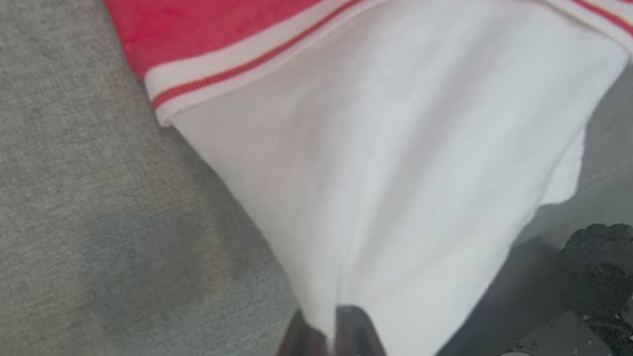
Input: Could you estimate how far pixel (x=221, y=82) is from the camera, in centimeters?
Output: 17.9
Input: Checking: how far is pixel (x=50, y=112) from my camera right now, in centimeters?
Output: 17.2
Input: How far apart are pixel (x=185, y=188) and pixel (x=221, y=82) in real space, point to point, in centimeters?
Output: 3.7
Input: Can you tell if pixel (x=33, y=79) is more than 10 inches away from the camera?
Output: no
